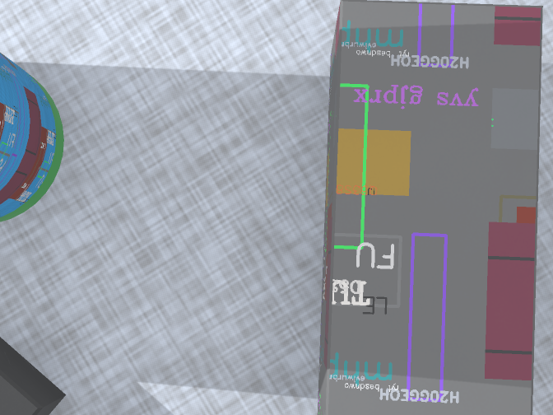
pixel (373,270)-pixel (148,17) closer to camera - pixel (373,270)
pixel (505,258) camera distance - 13 inches
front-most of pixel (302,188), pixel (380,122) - pixel (380,122)
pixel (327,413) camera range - 13 inches
